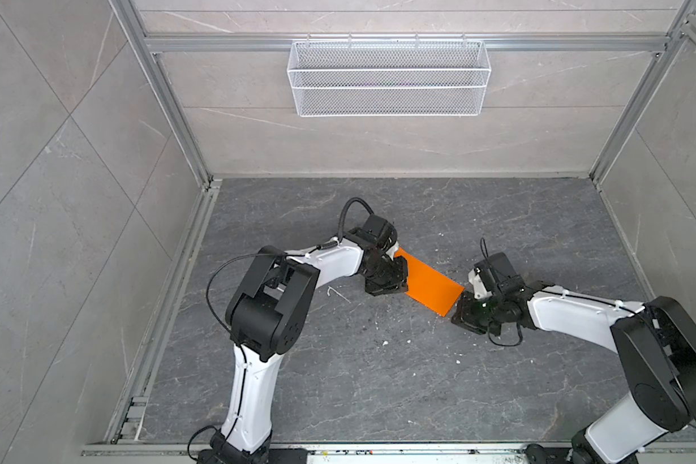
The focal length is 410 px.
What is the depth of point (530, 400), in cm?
83.5
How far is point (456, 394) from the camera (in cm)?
83.9
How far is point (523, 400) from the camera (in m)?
0.835
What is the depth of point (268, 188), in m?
1.213
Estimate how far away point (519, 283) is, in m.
0.759
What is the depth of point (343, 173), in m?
1.272
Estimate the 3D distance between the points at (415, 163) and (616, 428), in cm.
82.8
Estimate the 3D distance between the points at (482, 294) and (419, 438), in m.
0.304
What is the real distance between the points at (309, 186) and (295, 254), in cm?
62.5
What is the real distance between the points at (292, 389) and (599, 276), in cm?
77.1
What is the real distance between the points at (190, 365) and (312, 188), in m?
0.556
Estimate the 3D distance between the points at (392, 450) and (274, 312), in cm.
42.4
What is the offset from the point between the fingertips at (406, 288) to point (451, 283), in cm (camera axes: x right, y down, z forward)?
11.2, -1.0, 2.0
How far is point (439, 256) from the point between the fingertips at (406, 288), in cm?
13.2
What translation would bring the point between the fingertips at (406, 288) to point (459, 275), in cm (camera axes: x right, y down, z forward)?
13.3, -2.8, 2.7
